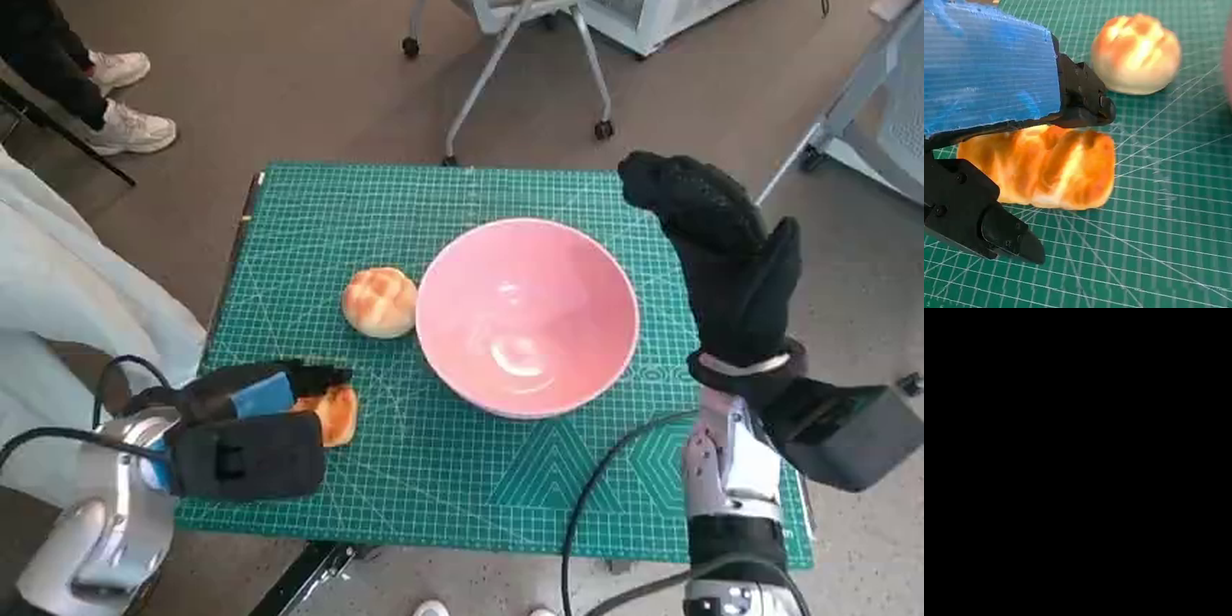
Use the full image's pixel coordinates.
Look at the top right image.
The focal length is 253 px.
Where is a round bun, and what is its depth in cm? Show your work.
Location: (1136, 54)
Opposite edges: (1091, 54), (1180, 54)
Size in pixels = 1180 - 1091 = 89 px
True size ≈ 7.6 cm
Depth = focal length · true size / size in pixels = 253 · 7.6 / 89 = 21.6 cm
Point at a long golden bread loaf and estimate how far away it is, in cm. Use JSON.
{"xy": [1044, 168], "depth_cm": 15.7}
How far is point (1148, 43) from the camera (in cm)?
20.1
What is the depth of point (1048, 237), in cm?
17.7
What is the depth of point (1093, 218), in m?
0.181
